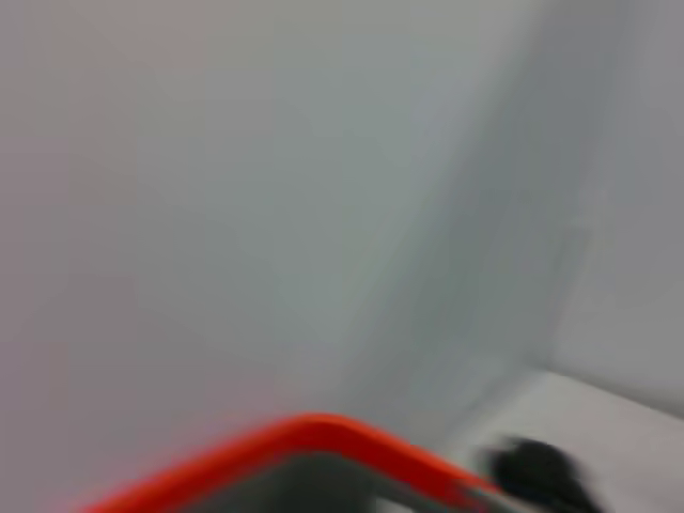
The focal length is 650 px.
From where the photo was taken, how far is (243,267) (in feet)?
1.264

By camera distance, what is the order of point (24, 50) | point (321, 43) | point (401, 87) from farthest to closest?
point (401, 87) > point (321, 43) > point (24, 50)

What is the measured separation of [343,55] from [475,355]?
0.450 m

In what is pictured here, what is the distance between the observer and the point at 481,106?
0.561 m

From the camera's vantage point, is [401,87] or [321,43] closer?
[321,43]

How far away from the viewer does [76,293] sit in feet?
0.992

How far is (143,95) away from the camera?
0.298m

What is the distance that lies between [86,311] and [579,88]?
24.11 inches

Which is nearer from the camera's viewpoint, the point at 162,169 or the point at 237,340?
the point at 162,169

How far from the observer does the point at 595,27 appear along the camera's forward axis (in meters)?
0.704

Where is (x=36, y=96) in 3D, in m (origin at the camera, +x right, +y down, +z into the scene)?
(-0.118, -0.065, 0.260)

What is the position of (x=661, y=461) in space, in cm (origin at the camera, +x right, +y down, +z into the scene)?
(36.1, 22.3, 72.8)

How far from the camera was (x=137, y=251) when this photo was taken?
32.1cm

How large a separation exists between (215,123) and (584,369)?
2.345 ft

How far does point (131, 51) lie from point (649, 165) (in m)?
0.673

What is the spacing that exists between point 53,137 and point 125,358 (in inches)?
4.79

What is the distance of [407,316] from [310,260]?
0.571 feet

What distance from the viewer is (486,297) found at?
72.1 centimetres

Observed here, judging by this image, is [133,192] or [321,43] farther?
[321,43]

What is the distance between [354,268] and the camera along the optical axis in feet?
1.588

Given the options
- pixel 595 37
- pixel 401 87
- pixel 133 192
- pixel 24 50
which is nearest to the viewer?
pixel 24 50

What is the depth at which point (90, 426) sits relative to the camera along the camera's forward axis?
334 millimetres

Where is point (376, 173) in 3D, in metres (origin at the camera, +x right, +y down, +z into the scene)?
(0.030, -0.062, 0.466)
